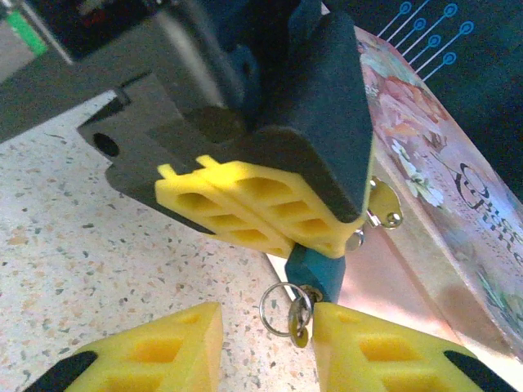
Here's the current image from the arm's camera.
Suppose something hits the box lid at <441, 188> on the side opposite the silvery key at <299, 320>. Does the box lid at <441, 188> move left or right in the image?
left
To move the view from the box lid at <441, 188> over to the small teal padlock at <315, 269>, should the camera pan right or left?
left
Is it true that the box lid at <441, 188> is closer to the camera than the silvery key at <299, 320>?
no
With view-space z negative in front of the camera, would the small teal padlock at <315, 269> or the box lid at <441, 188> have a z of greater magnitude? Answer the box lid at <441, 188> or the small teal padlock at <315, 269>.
the box lid
